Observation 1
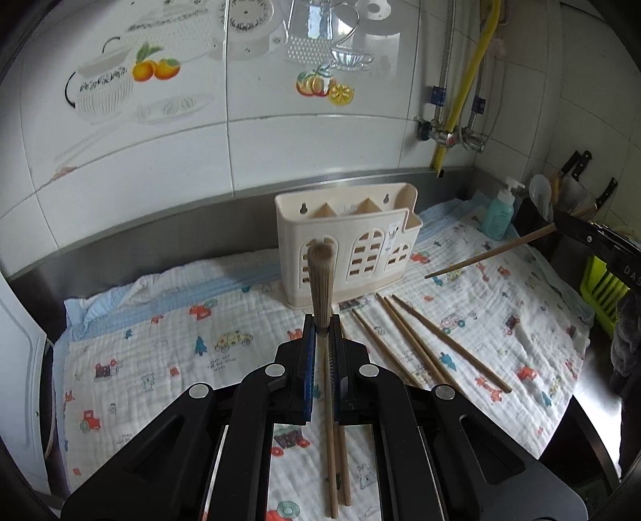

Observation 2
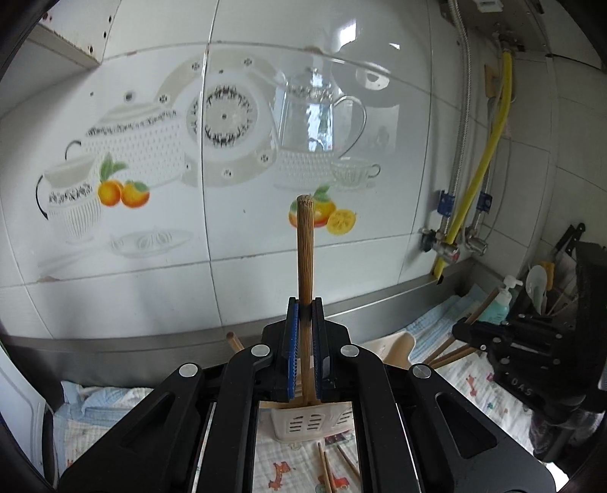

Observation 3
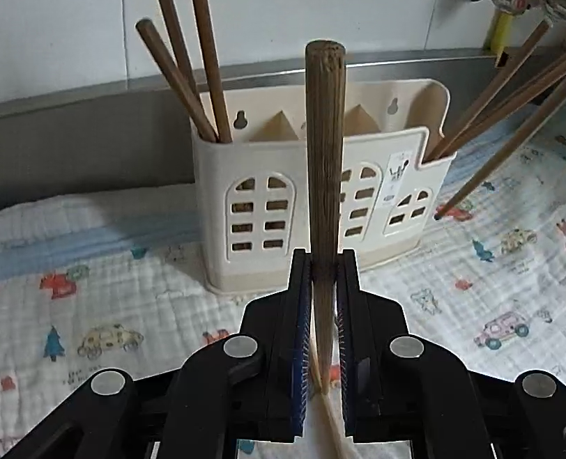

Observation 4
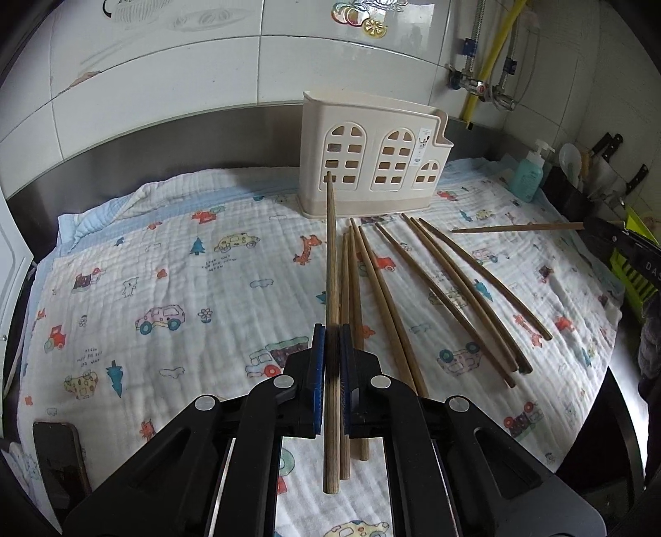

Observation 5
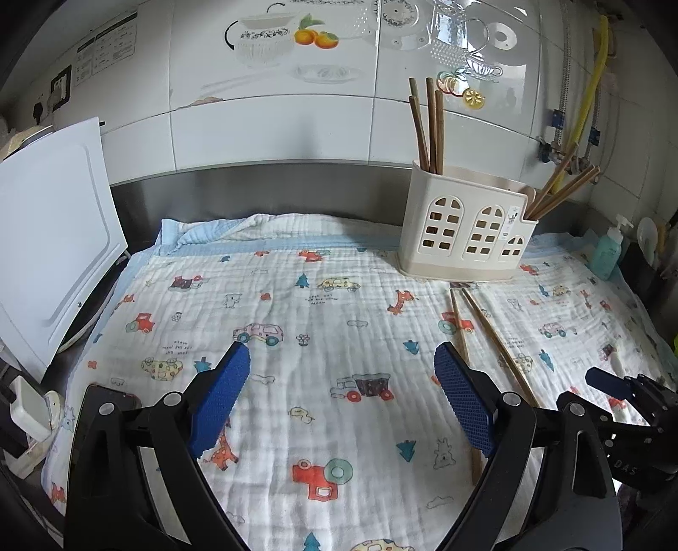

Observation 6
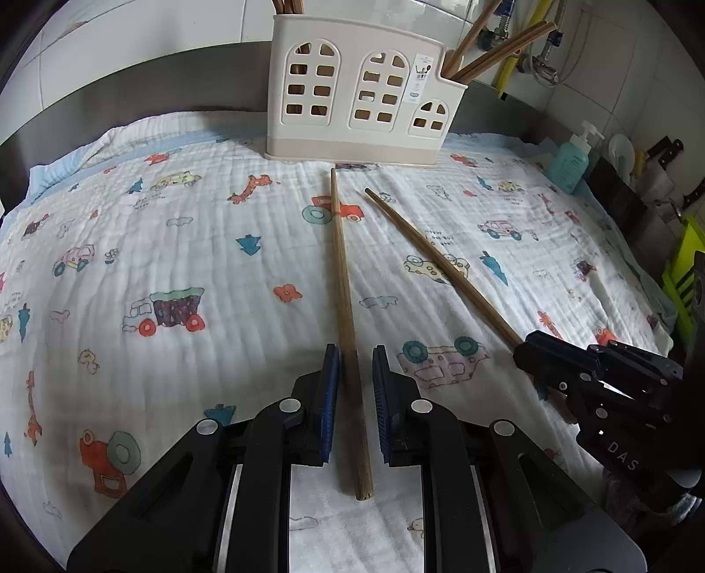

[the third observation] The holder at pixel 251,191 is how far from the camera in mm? 263 mm from the camera.
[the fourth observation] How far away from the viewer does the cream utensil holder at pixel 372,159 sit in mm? Maybe 261 mm.
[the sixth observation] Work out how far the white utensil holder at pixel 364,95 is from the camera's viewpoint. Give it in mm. It's about 196 mm away.
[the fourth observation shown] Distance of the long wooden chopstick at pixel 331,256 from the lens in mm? That's 160 mm.
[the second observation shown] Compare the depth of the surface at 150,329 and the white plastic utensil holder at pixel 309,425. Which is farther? the surface at 150,329
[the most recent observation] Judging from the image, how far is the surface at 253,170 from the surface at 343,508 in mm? Close to 249 mm.
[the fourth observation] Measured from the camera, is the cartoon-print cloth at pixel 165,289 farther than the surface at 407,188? No
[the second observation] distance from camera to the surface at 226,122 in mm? Roughly 205 mm from the viewpoint.
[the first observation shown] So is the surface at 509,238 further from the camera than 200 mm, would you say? Yes
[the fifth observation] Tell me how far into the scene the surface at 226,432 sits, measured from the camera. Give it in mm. 165 mm from the camera.
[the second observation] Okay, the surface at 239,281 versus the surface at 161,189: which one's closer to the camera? The surface at 161,189 is nearer the lens.
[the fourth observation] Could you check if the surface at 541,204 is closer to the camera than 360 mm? No
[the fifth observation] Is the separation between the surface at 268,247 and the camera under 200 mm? No
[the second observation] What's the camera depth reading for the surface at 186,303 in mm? Its depth is about 272 mm.
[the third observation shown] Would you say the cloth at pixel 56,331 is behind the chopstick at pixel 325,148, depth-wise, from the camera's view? Yes
